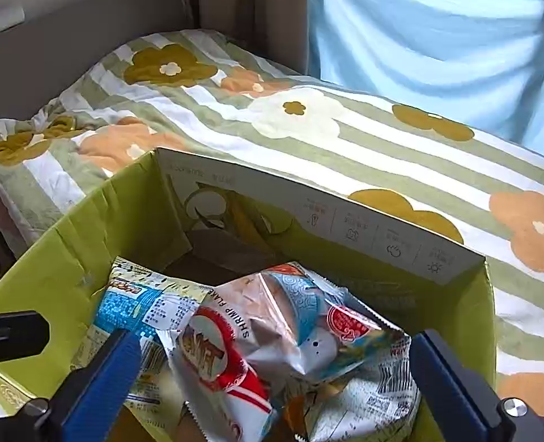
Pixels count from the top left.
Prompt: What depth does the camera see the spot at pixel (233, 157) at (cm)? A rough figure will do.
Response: 83 centimetres

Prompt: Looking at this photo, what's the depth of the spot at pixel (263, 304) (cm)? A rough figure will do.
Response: 19 centimetres

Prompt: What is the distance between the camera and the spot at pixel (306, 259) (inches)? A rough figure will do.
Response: 12 inches

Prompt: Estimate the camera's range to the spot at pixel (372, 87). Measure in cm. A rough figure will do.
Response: 133 centimetres

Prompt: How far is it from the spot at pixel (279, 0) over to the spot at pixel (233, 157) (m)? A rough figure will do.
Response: 0.79 metres

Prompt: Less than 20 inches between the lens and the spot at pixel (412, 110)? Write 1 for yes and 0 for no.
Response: 0

